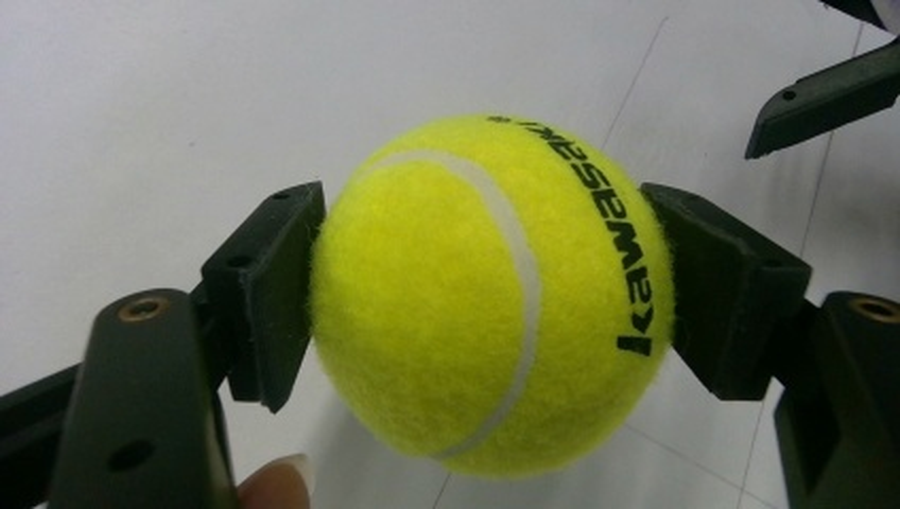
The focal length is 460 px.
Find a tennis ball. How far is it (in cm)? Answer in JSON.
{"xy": [495, 302], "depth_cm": 7.3}
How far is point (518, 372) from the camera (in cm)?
7.4
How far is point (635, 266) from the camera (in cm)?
7.8
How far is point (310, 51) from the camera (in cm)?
19.5
